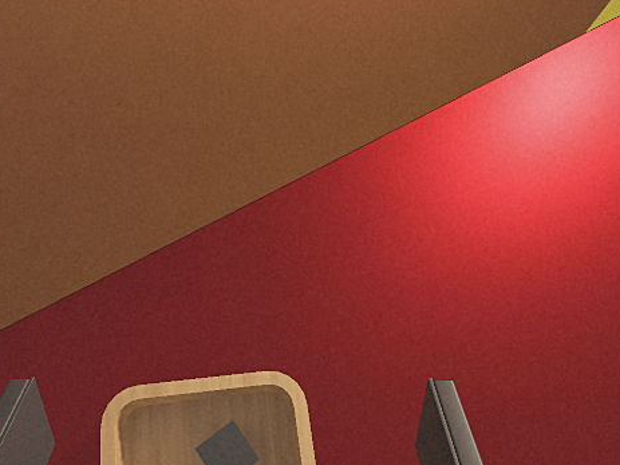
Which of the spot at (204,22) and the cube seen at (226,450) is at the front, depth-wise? The cube seen at (226,450).
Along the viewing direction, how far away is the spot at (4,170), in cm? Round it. 75 cm.
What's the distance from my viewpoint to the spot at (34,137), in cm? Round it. 73 cm.
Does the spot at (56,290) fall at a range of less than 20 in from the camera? Nope.
